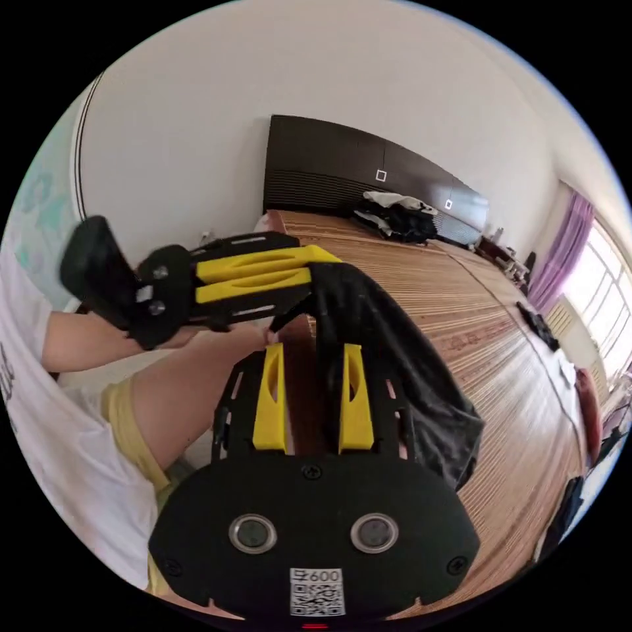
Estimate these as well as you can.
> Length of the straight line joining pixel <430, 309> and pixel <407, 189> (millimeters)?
about 1178 millimetres
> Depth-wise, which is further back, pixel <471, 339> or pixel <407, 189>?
pixel <407, 189>
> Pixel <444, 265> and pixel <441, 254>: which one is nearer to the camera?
pixel <444, 265>
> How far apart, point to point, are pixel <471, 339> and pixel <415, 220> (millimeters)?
about 748 millimetres
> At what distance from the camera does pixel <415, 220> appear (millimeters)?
about 869 millimetres
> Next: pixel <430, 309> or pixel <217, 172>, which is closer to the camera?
pixel <430, 309>
